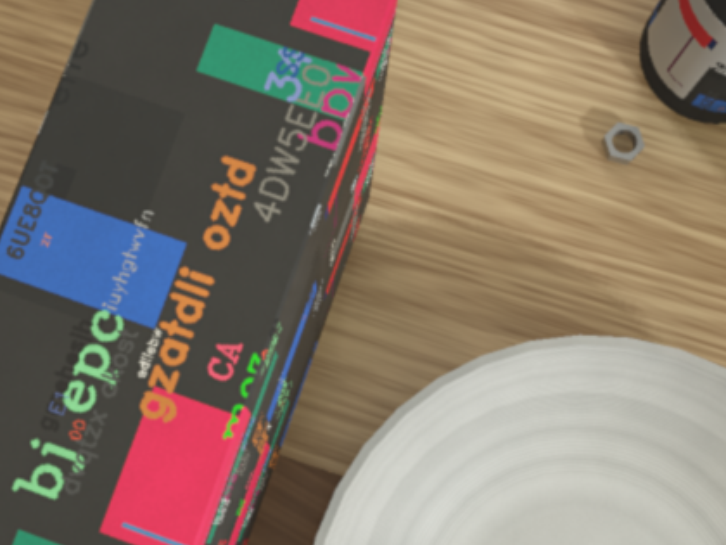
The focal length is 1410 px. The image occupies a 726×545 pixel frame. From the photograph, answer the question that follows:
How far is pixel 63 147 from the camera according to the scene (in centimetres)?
30.3

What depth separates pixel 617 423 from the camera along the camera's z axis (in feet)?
1.594

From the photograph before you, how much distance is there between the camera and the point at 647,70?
0.518m

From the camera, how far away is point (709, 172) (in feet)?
1.699

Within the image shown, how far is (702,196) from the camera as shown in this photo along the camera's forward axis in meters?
0.516

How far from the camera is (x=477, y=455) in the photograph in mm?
485

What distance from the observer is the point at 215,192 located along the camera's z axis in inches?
11.90

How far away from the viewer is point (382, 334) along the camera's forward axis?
504 mm
